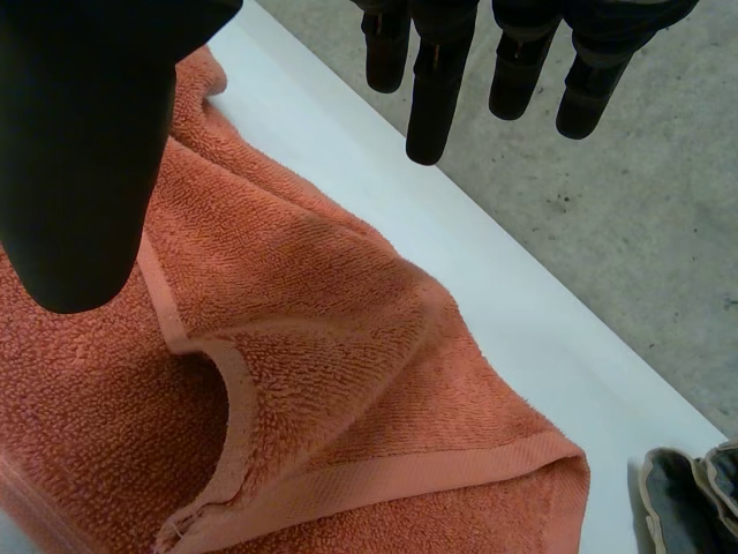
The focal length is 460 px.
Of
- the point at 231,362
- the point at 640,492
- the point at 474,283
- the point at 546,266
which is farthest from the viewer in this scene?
the point at 546,266

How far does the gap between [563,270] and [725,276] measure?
6.29 inches

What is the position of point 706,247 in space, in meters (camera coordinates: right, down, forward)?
(0.362, -0.027, 0.477)

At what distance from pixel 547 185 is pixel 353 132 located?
24.6cm

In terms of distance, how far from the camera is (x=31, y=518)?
105mm

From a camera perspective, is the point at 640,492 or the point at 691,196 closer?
the point at 640,492

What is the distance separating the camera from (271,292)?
7.38 inches

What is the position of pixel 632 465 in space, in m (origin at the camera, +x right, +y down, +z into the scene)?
(0.179, 0.129, 0.301)

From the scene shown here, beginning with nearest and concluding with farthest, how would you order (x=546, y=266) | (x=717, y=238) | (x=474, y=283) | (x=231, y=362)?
(x=231, y=362)
(x=474, y=283)
(x=717, y=238)
(x=546, y=266)

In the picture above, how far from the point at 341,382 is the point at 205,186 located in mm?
115

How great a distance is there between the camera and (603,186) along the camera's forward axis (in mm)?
521

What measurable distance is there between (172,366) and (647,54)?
21.96 inches

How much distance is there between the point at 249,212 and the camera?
0.669 feet

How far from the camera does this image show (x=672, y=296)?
1.640 feet

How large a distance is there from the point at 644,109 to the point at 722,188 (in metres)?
0.115

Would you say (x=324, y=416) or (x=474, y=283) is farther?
(x=474, y=283)

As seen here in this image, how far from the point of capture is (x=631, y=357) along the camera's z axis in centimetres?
50.1

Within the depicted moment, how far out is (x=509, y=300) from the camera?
39.6 centimetres

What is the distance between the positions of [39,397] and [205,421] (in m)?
0.045

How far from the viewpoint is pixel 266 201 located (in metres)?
0.210

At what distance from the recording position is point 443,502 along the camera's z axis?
17.5 centimetres

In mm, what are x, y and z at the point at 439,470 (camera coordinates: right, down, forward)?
(30, 79, 180)

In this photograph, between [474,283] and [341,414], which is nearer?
[341,414]
